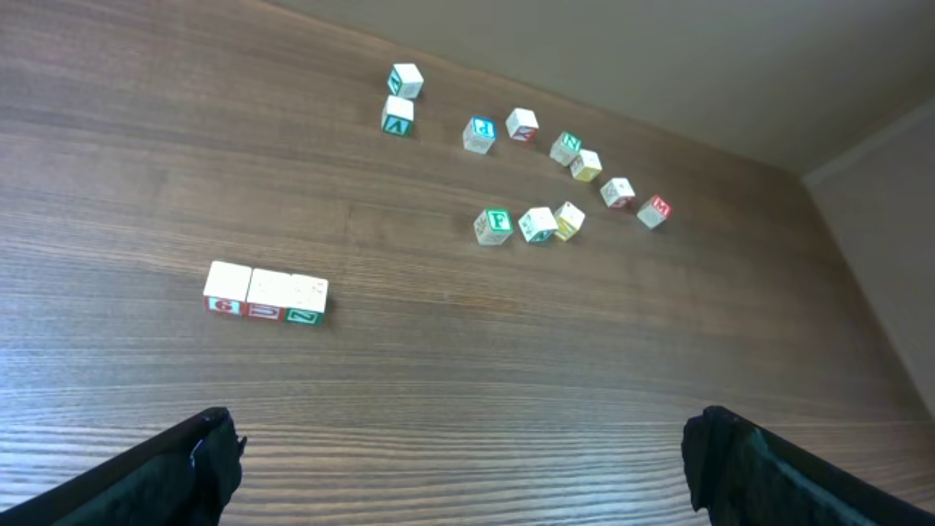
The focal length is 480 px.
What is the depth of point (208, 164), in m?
0.438
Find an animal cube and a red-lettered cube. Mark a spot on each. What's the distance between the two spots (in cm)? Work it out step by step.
Animal cube: at (228, 276), depth: about 37.0 cm
Red-lettered cube: at (271, 284), depth: about 38.1 cm
Gap across the image: about 2.9 cm
Depth gap = 38.1 - 37.0 = 1.1 cm
Distance = sqrt(gap across the image^2 + depth gap^2) = sqrt(2.9^2 + 1.1^2) = 3.1 cm
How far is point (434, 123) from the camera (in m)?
0.594
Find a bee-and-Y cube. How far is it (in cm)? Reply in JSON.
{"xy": [618, 195], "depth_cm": 64.8}
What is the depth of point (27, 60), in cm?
41.2
